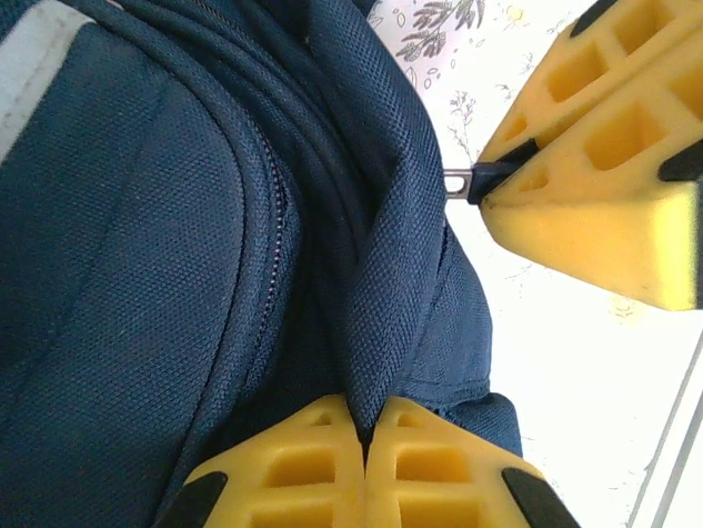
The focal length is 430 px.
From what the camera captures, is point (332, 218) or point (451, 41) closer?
point (332, 218)

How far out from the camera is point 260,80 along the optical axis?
0.332 ft

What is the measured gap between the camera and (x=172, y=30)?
100mm

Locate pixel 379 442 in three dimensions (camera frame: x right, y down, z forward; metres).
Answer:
(0.005, 0.029, 0.071)

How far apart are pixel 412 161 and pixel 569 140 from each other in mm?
28

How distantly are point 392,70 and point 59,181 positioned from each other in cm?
7.1

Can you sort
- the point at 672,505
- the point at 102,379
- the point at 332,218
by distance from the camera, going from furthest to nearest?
the point at 672,505 → the point at 332,218 → the point at 102,379

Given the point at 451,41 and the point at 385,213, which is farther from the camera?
the point at 451,41

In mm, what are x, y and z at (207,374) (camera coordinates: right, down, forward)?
(-29, 22, 87)

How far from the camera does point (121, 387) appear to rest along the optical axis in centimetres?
8.4

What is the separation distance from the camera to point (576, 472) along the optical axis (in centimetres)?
23.6

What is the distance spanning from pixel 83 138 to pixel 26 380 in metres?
0.049

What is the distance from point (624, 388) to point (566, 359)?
0.040m

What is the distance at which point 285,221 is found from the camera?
9.7 cm

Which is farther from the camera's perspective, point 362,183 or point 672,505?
point 672,505

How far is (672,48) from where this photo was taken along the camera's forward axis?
0.065 m

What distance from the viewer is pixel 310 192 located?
0.106 meters

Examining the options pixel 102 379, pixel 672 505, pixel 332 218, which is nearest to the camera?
pixel 102 379

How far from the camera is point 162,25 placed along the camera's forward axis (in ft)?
0.327

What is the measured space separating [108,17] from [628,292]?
121 mm

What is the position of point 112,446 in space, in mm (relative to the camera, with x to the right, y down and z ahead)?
(-46, 35, 83)

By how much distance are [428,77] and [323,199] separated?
0.184 metres

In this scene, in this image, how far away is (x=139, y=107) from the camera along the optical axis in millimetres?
91
